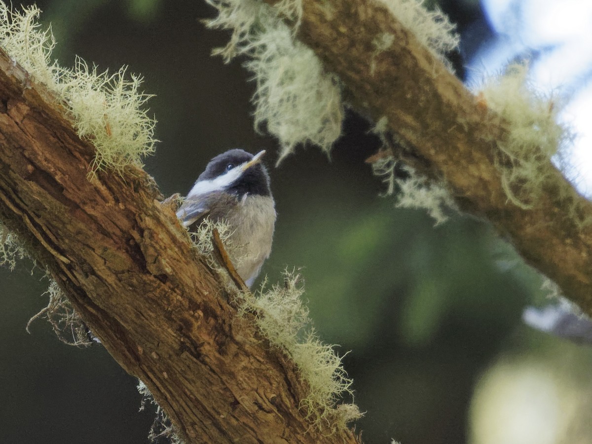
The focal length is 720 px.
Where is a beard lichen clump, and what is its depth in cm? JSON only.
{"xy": [304, 351], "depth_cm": 36.0}
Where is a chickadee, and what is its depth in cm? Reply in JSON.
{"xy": [236, 207], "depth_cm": 44.4}
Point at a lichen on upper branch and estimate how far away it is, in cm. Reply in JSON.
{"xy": [528, 136], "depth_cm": 37.9}
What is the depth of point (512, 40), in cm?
46.5
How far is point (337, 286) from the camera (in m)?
0.49
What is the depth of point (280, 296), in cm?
36.4
